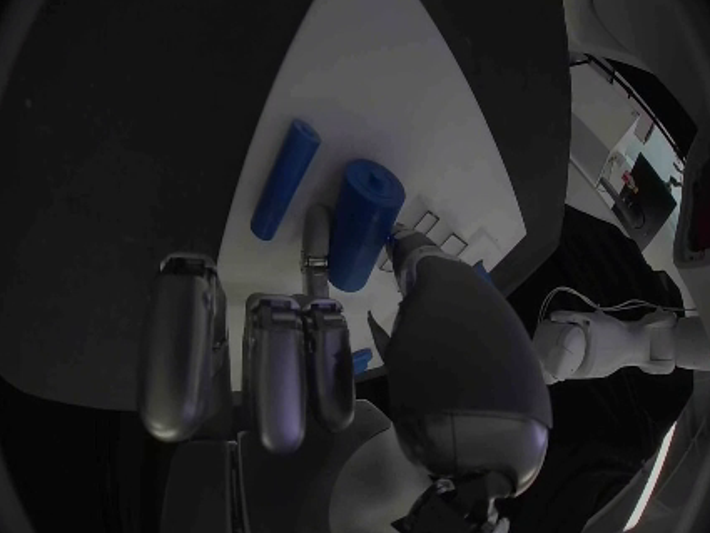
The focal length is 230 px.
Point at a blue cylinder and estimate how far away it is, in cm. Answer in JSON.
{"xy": [370, 201], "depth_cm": 9.8}
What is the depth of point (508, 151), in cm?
15.4
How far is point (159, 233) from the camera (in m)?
0.097
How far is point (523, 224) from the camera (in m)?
0.273
